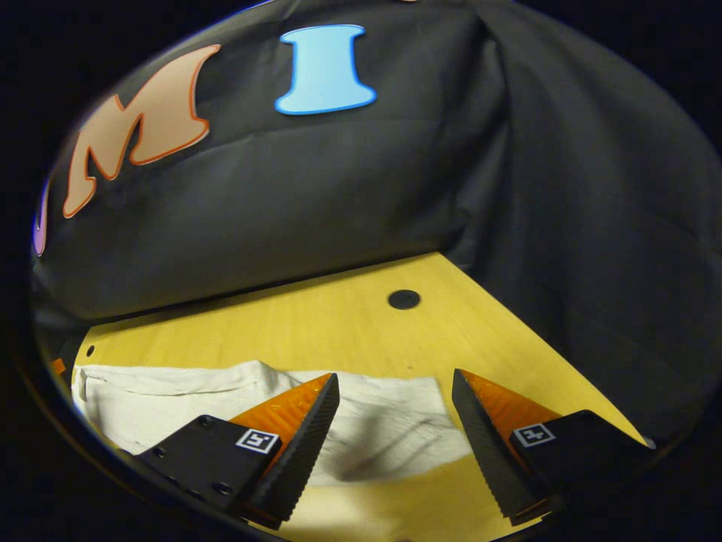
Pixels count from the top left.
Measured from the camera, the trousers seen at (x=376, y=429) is 187 mm away.
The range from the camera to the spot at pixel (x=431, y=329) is 320 mm.
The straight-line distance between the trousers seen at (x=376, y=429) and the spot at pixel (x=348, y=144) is 412 mm.
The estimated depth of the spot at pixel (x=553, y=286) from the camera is 391 mm.
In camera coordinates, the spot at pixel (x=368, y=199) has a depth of 376 mm.
